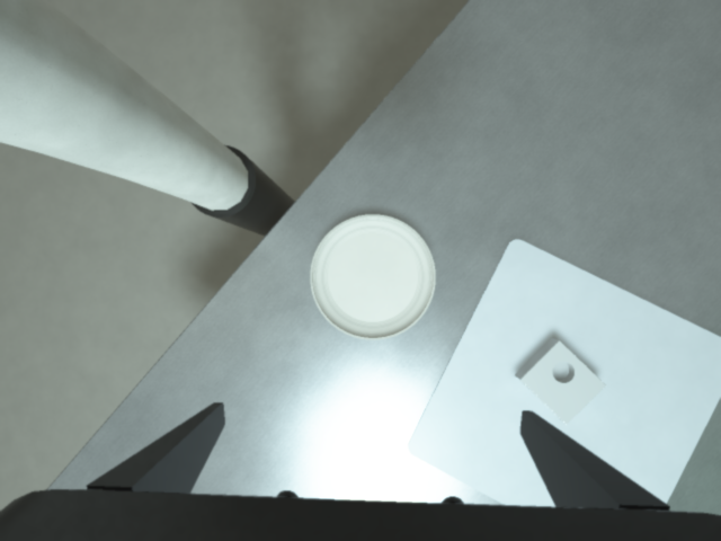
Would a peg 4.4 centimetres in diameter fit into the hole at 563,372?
nope

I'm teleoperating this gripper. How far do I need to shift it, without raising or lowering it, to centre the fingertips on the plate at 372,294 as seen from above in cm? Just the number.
5.2

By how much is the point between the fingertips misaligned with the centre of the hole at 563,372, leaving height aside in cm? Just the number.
22.7

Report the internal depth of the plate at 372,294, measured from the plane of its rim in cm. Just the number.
0.9

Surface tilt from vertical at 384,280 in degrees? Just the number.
90

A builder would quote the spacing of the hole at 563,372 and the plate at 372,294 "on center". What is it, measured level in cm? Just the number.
24.8

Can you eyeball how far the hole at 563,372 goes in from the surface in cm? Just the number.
1.1

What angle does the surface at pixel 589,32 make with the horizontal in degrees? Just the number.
0

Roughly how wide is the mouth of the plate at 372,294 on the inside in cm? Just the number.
14.9

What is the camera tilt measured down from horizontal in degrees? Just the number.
87

